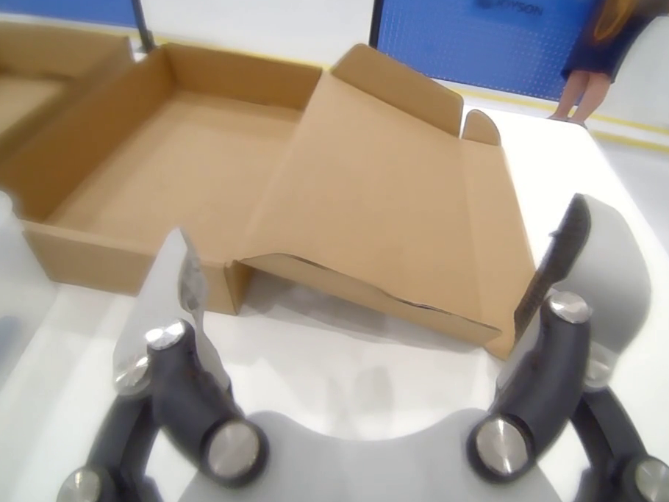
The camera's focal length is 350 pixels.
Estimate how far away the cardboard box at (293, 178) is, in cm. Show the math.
Physical size: about 49.0 cm
Opposite edges: (35, 136), (519, 215)
Size in the image = sqrt((519 - 35)^2 + (215 - 136)^2) = 490 px
Distance from the camera = focal length * physical size / size in the image = 350 * 49.0 / 490 = 35.0 cm
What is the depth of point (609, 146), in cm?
240.9
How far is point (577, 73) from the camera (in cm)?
202.8
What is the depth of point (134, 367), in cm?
7.6
